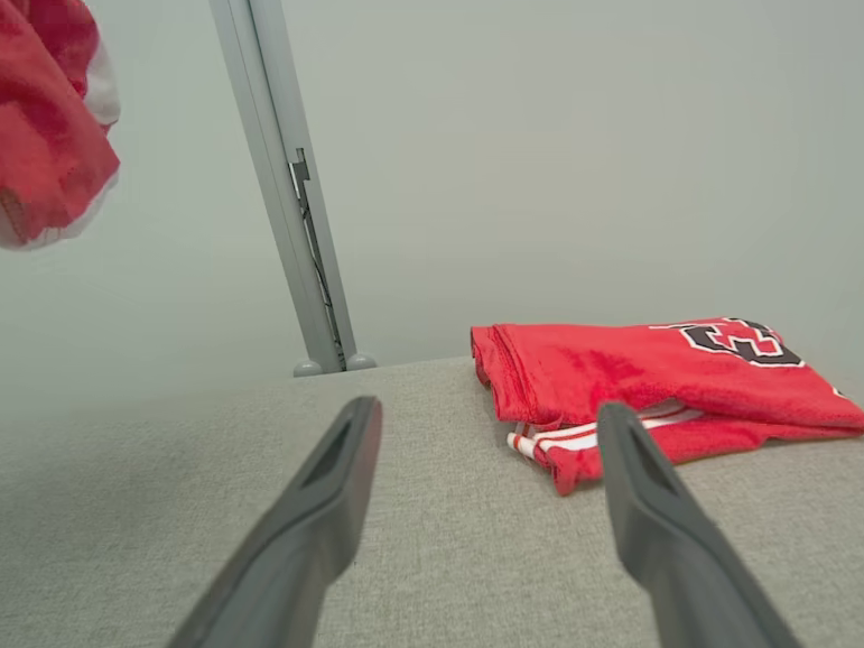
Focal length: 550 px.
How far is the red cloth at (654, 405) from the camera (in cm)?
32.0
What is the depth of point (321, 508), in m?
0.08
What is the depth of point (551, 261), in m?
0.68
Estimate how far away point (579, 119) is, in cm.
60.4
